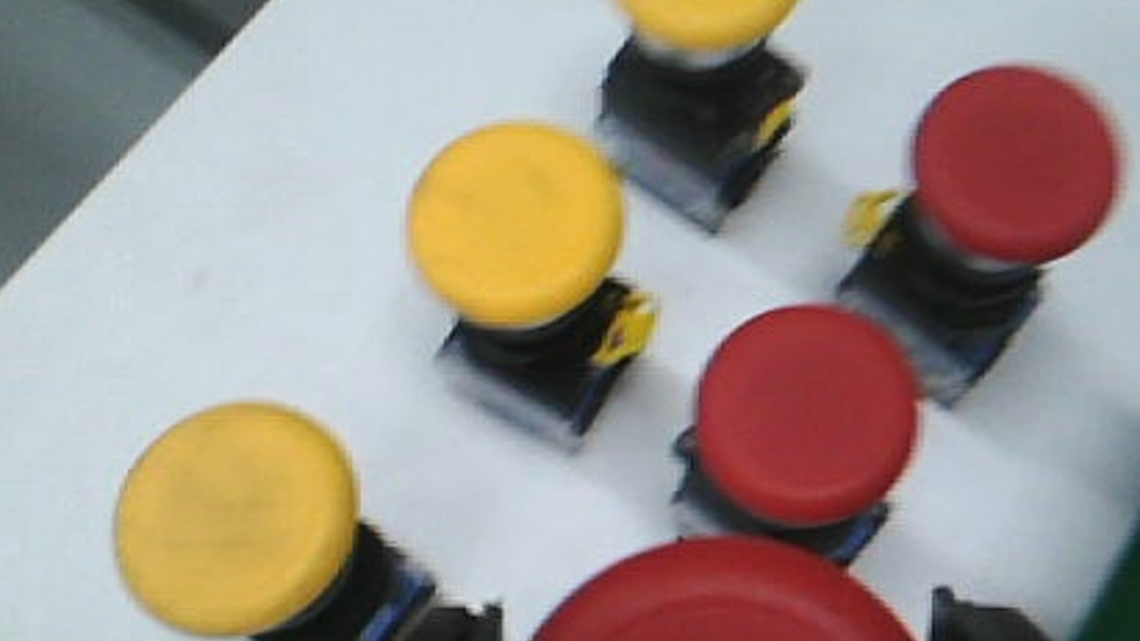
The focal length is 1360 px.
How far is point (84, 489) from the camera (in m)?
0.29
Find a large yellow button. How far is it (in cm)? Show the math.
Position in the image: (514, 217)
Edge pixels: (409, 224), (622, 224)
Span in pixels = 622 - 409 = 213 px
Physical span ≈ 3.7 cm
Distance = focal length * physical span / span in pixels = 1360 * 3.7 / 213 = 23.6 cm
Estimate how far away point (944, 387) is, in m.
0.29
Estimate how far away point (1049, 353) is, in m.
0.31
